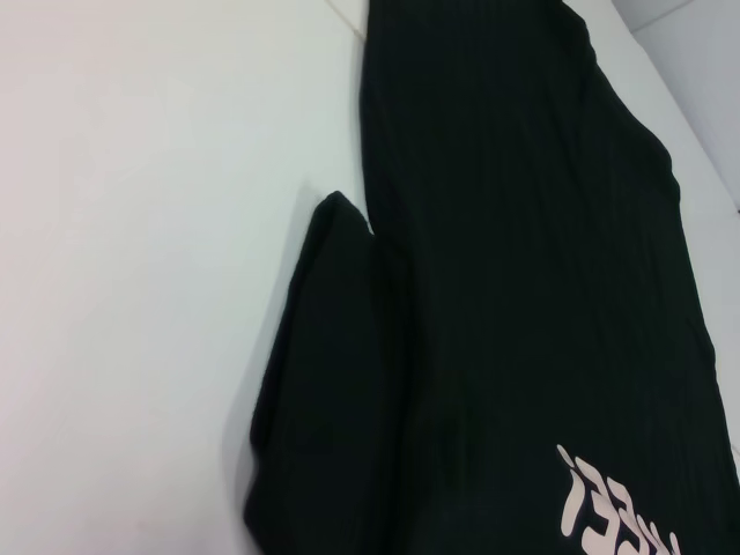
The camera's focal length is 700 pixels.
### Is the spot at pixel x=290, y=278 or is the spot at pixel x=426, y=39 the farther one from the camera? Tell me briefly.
That would be the spot at pixel x=426, y=39.

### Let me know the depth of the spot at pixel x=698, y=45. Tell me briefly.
Looks like 95.4 cm.

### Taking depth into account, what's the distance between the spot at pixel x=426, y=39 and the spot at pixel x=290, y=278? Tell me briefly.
Best guess: 21.6 cm.

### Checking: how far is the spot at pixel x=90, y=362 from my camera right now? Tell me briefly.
It's 17.9 cm away.

